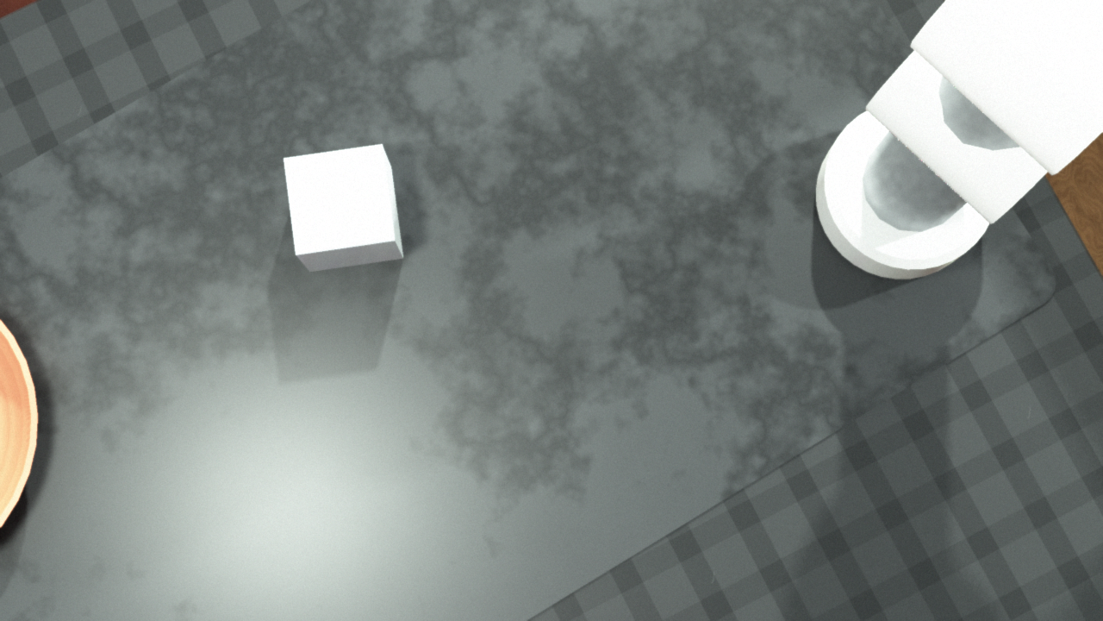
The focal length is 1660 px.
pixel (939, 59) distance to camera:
22.6 inches
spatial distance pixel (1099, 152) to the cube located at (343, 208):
24.2 inches
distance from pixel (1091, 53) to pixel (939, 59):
2.0 inches
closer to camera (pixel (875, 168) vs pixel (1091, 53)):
Pixel (1091, 53)
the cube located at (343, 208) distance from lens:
30.3 inches
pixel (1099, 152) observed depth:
45.4 inches
